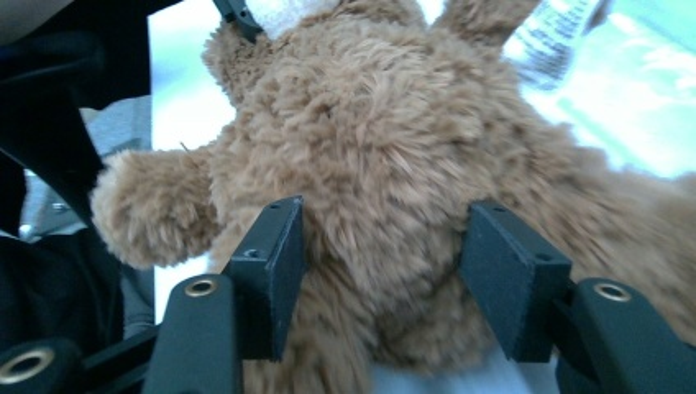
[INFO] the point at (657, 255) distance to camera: 9.4 centimeters
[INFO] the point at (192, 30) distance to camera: 40.1 centimeters
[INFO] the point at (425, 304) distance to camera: 11.0 centimeters
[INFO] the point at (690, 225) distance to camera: 9.6 centimeters
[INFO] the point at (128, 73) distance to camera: 117.3 centimeters
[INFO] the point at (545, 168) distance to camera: 10.4 centimeters
